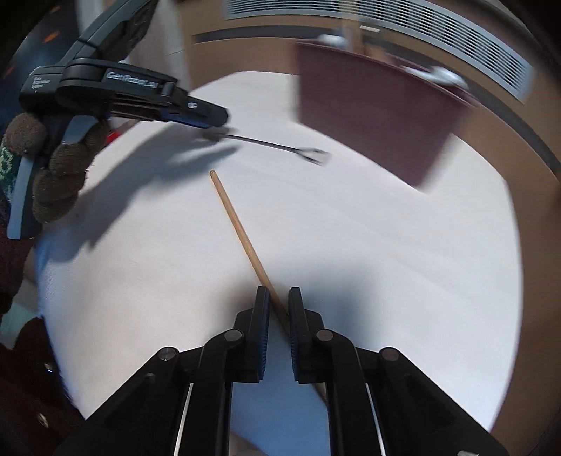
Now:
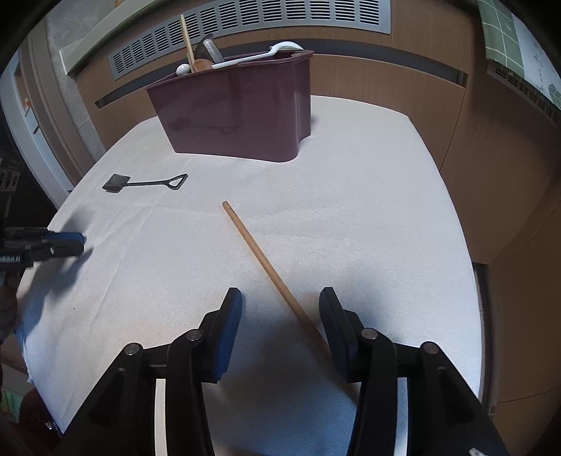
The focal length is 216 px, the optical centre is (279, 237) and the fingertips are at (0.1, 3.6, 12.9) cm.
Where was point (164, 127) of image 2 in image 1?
[302, 90]
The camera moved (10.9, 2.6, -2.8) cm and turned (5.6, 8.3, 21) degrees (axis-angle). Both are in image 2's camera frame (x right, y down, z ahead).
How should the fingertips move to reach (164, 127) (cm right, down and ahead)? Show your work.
In image 1: (302, 90)
Lens distortion: too large to triangulate
Depth ≈ 22.0 cm
Right of the camera ≈ -14.5 cm
Down from the camera ≈ -14.0 cm
Offset = (right, down, depth) - fingertips = (-14.5, -14.0, 22.0) - (0.1, 3.6, 12.9) = (-14.6, -17.6, 9.1) cm
Would closing now pinch that exact spot? no
